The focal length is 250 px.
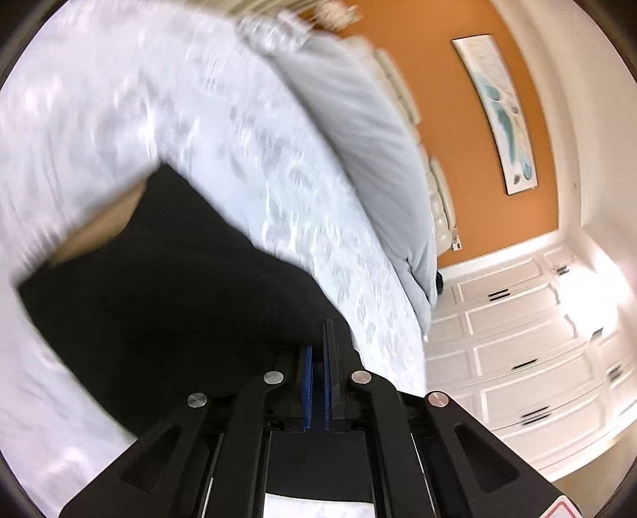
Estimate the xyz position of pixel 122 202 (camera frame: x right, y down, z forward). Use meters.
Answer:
(-0.161, -0.053, 0.147)

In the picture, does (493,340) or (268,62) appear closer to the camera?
(268,62)

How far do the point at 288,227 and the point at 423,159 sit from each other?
1.547 meters

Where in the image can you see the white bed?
(120, 99)

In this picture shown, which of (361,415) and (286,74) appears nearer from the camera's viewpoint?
(361,415)

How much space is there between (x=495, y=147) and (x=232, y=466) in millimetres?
2257

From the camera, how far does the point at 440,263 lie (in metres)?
2.252

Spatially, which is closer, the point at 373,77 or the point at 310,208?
the point at 310,208

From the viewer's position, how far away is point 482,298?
1920mm

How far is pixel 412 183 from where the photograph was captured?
76.0cm

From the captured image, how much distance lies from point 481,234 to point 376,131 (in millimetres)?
1893

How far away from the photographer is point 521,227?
179.2 centimetres

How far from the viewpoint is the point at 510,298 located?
1.727 meters

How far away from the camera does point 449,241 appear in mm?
1875

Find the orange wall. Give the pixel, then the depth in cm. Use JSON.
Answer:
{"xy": [457, 119], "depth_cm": 140.7}

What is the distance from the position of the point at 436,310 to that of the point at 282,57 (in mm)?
2259

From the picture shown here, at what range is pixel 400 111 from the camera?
1.340 meters

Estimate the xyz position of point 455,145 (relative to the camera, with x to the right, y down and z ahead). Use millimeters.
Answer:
(1052, -949, 1535)

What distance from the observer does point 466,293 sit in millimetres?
2076
